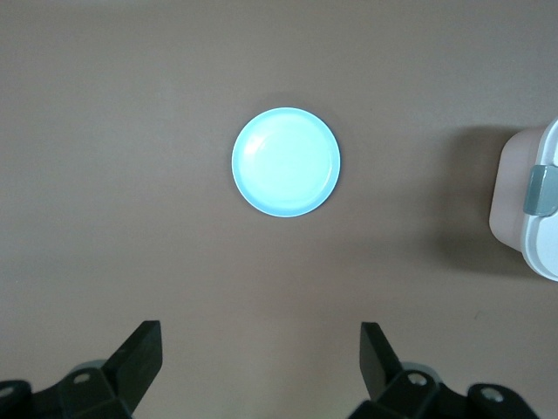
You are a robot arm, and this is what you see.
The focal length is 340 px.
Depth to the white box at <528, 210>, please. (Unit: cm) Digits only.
44.0
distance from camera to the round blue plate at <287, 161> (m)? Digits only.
0.589
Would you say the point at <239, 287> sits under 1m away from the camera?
Yes.
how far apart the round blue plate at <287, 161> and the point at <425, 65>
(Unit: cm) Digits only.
28.0
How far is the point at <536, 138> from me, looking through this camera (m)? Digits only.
0.464
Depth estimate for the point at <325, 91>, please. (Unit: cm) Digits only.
57.2
